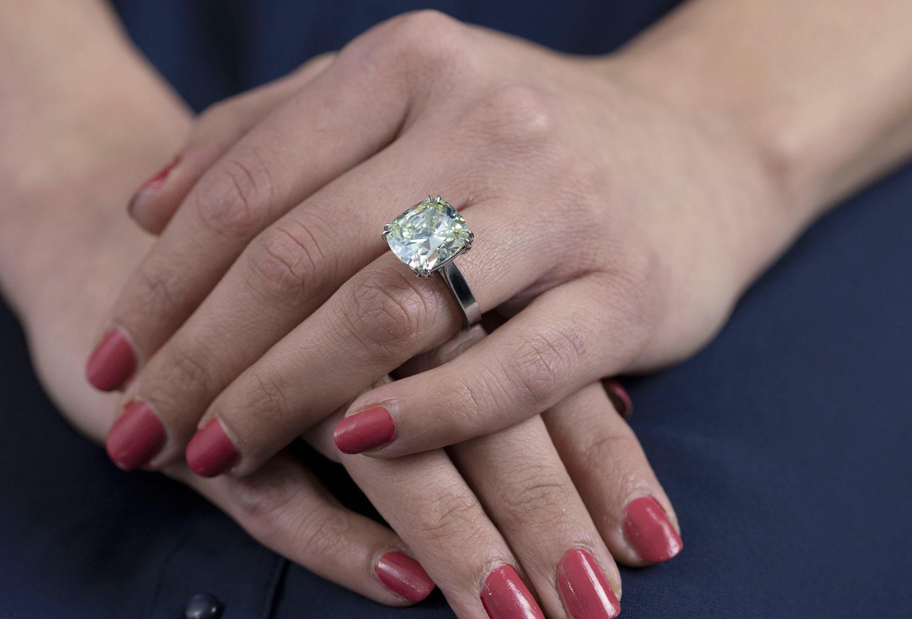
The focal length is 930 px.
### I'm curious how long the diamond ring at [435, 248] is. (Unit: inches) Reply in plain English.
It measures roughly 1.0 in.

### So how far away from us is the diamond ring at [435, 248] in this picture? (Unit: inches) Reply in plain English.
Its depth is about 7.1 in.

